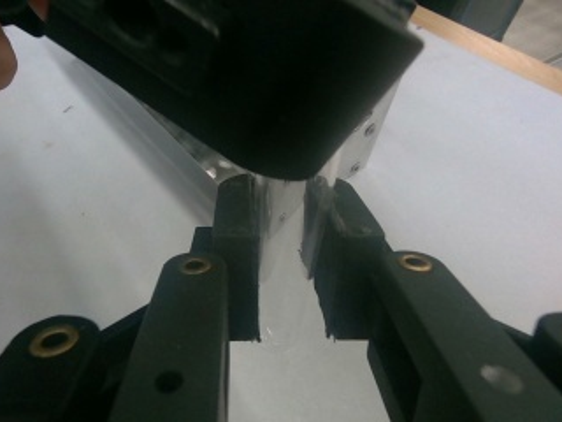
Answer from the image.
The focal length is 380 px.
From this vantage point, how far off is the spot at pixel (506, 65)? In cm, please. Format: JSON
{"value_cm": 43.2}

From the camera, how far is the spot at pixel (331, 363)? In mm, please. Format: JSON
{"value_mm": 177}

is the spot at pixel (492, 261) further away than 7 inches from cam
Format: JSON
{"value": true}

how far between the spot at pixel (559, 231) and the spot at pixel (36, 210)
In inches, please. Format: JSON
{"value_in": 12.5}

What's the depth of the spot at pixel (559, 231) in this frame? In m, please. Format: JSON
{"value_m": 0.250}

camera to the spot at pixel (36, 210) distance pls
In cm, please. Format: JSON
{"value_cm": 21.1}

